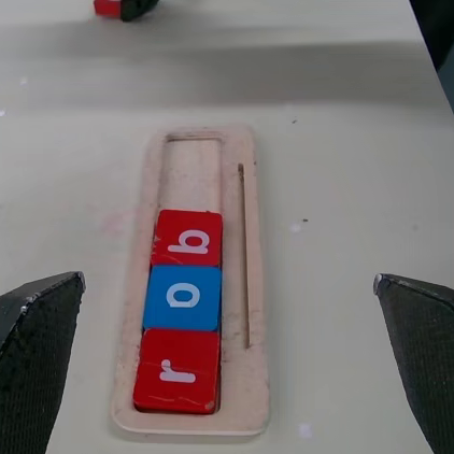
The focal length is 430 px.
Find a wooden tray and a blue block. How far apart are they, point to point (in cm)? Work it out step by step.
Wooden tray: pixel (207, 173), depth ≈ 22.1 cm
Blue block: pixel (183, 294), depth ≈ 17.2 cm
Gap across the image ≈ 6.0 cm
Depth gap = 22.1 − 17.2 = 4.9 cm
Total distance = √(gap across the image² + depth gap²) = √(6.0² + 4.9²) = 7.7 cm
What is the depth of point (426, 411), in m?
0.08
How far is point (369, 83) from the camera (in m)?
0.27
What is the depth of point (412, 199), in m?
0.21
